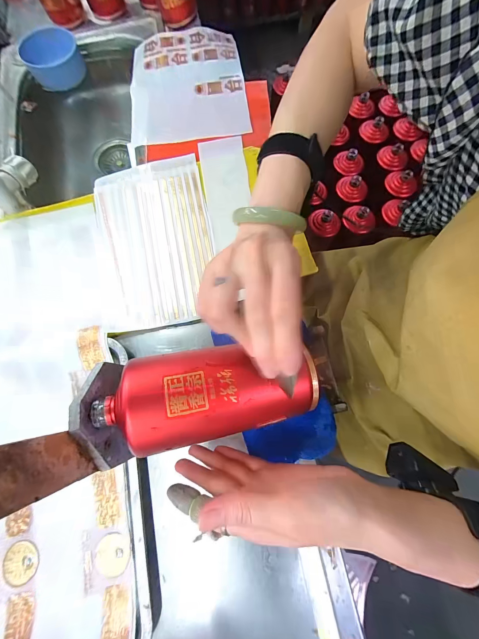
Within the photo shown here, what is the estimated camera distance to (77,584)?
0.931 feet

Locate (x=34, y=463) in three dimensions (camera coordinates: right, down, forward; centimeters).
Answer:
(-13.8, 9.7, 17.5)

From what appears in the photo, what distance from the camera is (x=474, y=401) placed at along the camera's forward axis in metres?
0.178

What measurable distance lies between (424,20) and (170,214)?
0.335m

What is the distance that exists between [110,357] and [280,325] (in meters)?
0.276

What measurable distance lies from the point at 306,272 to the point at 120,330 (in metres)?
0.268

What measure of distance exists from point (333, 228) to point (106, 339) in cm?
57.3

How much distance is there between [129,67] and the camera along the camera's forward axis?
61.3cm

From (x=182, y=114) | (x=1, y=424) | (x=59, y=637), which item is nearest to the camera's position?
(x=59, y=637)

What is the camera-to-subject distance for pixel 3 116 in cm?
47.0

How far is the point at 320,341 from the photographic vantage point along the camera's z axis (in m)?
0.324

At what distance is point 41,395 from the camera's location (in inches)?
14.00

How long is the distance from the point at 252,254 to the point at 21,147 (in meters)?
0.630

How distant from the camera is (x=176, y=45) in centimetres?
52.4

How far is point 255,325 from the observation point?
0.167 metres

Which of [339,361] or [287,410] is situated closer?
[287,410]

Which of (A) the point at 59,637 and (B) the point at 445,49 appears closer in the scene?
(B) the point at 445,49

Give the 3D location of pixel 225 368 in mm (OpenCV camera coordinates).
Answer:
(-12, 42, 220)

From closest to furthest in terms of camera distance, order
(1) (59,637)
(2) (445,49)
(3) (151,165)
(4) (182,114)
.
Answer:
(2) (445,49), (1) (59,637), (3) (151,165), (4) (182,114)

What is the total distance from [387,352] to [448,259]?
11.9 cm

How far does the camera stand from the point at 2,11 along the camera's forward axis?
57.3cm

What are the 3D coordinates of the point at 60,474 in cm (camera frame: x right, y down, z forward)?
(-13.3, 11.5, 19.2)

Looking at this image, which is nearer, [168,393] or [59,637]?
[168,393]
